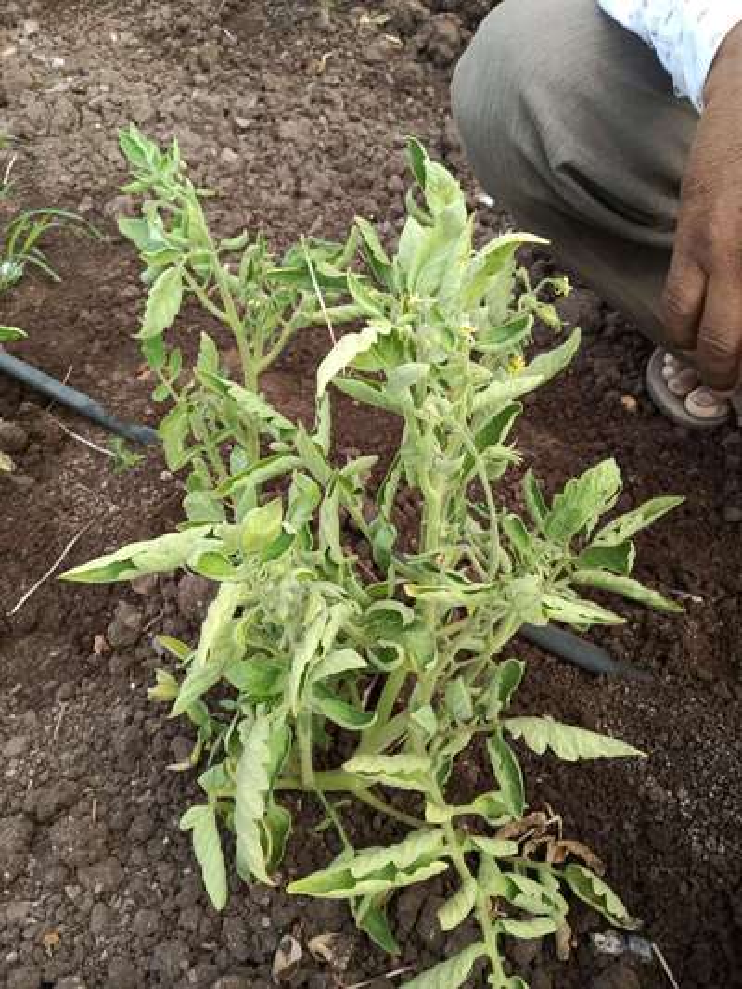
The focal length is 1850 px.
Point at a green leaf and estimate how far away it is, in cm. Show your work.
Location: (256, 791)
Endpoints: (249, 873), (264, 717)
Size in pixels = sqrt((264 - 249)^2 + (873 - 717)^2) = 157 px
Real size: about 8.6 cm
Distance from the camera = focal length * real size / size in pixels = 1850 * 8.6 / 157 = 101.3 cm
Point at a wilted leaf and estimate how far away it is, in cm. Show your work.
Location: (208, 850)
Endpoints: (195, 806), (223, 908)
Size in pixels = sqrt((223 - 195)^2 + (908 - 806)^2) = 106 px
Real size: about 6.3 cm
Distance from the camera = focal length * real size / size in pixels = 1850 * 6.3 / 106 = 110.0 cm
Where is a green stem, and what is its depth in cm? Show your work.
Location: (477, 902)
Endpoints: (438, 793), (505, 984)
Size in pixels = sqrt((505 - 438)^2 + (984 - 793)^2) = 202 px
Real size: about 12.2 cm
Distance from the camera = focal length * real size / size in pixels = 1850 * 12.2 / 202 = 111.7 cm
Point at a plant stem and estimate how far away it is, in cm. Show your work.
Location: (351, 789)
Endpoints: (284, 776), (423, 821)
Size in pixels = sqrt((423 - 284)^2 + (821 - 776)^2) = 146 px
Real size: about 9.5 cm
Distance from the camera = focal length * real size / size in pixels = 1850 * 9.5 / 146 = 120.4 cm
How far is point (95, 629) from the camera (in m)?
1.373
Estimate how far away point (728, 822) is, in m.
1.298
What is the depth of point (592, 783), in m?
1.304
